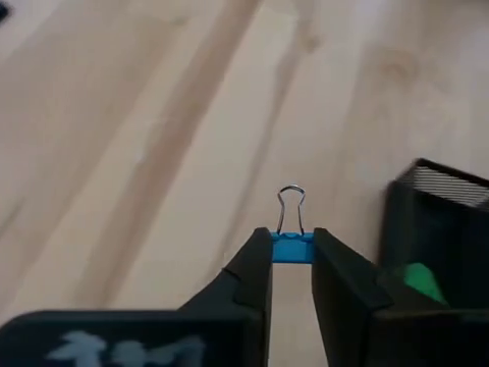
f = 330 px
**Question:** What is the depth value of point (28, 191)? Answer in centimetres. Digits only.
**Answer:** 18.9

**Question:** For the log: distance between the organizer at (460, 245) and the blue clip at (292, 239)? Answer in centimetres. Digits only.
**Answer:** 15.4

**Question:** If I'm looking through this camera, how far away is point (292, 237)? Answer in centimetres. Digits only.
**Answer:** 10.0

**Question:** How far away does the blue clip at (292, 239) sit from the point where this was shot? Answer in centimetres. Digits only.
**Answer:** 9.9

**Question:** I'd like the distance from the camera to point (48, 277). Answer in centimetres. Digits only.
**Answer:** 17.0

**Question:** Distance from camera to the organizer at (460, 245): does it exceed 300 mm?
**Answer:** Nope

